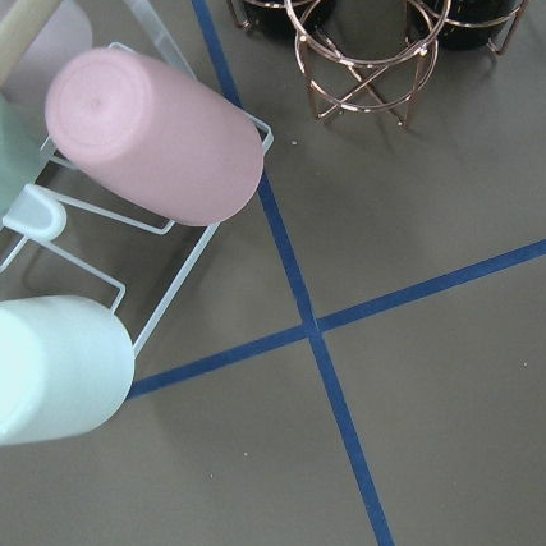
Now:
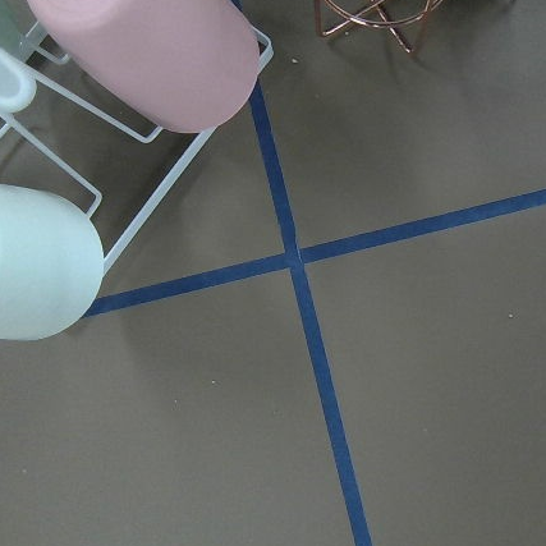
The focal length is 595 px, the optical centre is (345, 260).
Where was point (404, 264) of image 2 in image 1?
[417, 324]
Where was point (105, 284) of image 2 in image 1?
[135, 369]
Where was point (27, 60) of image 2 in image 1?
[44, 171]
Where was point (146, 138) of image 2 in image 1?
[161, 230]
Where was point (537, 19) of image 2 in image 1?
[518, 80]
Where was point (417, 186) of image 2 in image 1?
[421, 248]
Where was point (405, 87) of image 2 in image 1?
[401, 156]
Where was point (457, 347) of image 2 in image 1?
[475, 399]
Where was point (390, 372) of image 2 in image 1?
[414, 430]
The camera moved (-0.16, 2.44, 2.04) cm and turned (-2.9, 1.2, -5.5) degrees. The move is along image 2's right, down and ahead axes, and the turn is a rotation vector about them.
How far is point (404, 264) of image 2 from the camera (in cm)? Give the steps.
Match in image 1: (417, 324)
Lens distortion: small
Corrected for the turn = (417, 324) rotated by (2.9, -1.2, 5.5) degrees = (399, 300)
Disparity in y = 300 - 264 = 36 px
Pixels from centre = 300 - 260 = 40 px
Depth = (focal length * move down - pixels from centre * move ahead) / disparity = (595 * 2.44 - 40 * 2.04) / 36 = (1451.8 - 81.6) / 36 = 1370.2 / 36 = 38.1 cm
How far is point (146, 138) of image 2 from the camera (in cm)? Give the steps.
Match in image 1: (161, 230)
Lens distortion: small
Corrected for the turn = (161, 230) rotated by (2.9, -1.2, 5.5) degrees = (152, 181)
Disparity in y = 181 - 138 = 43 px
Pixels from centre = 181 - 260 = -79 px
Depth = (focal length * move down - pixels from centre * move ahead) / disparity = (595 * 2.44 - (-79) * 2.04) / 43 = (1451.8 - (-161.16)) / 43 = 1612.96 / 43 = 37.5 cm
